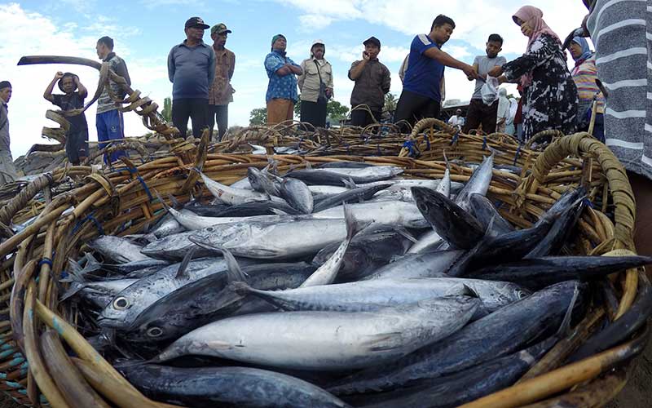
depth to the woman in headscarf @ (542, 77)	4.4 m.
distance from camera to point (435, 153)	3.8 m.
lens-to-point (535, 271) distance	2.0 m.
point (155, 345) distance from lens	1.9 m.
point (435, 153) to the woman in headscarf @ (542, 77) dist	1.5 m.
